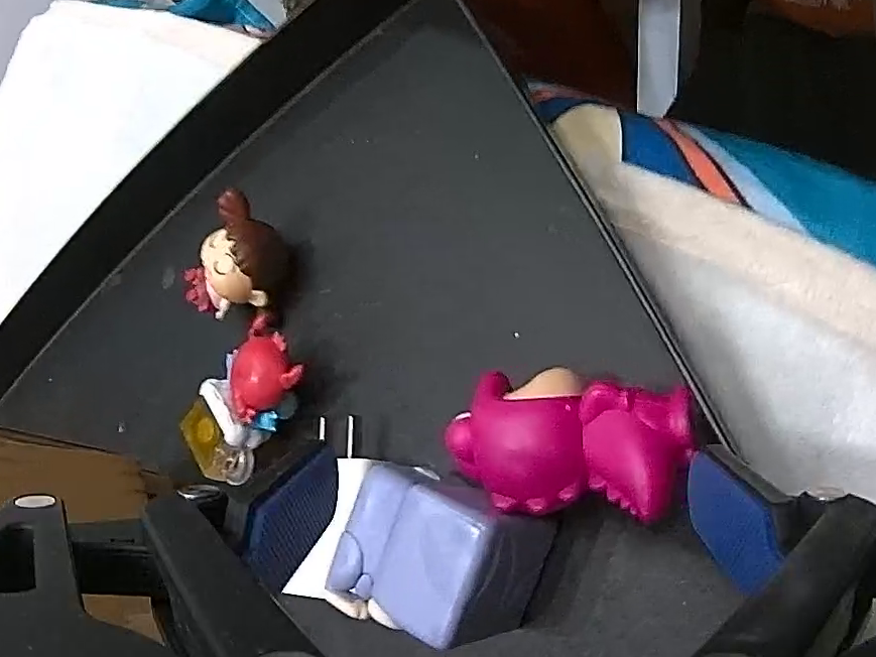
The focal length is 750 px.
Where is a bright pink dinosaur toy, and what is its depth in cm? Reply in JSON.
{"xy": [551, 439], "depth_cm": 18.3}
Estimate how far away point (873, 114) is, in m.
0.451
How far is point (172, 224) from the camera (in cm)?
33.3
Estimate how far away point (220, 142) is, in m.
0.315
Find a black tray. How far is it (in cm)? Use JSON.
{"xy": [378, 130], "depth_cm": 28.4}
